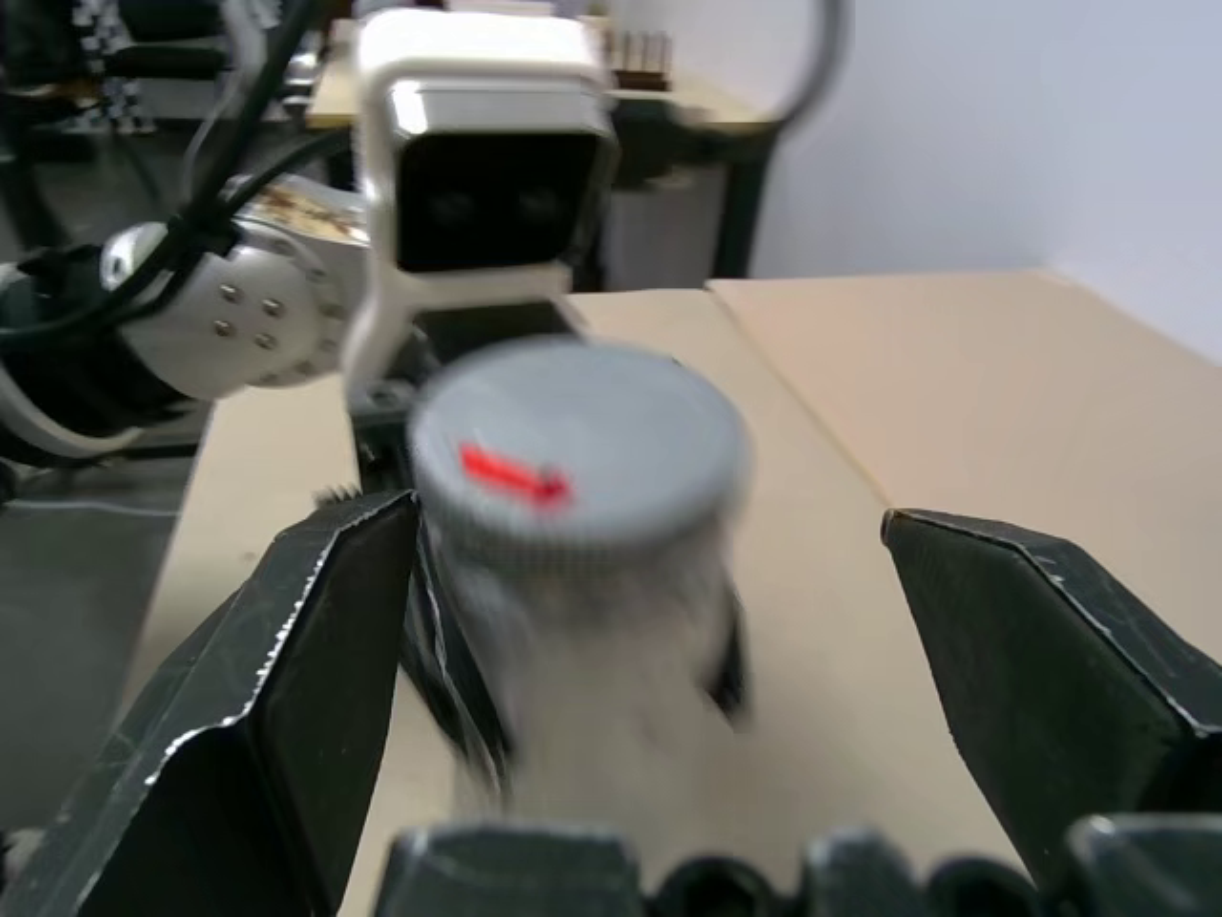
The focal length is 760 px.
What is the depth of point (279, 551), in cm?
7.4
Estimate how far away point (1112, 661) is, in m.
0.06
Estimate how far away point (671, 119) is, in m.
0.15
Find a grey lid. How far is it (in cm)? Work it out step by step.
Location: (642, 440)
Edges: (411, 446), (745, 446)
Size in pixels = 745 - 411 = 334 px
Real size ~ 4.5 cm
Depth = focal length * real size / size in pixels = 760 * 4.5 / 334 = 10.2 cm
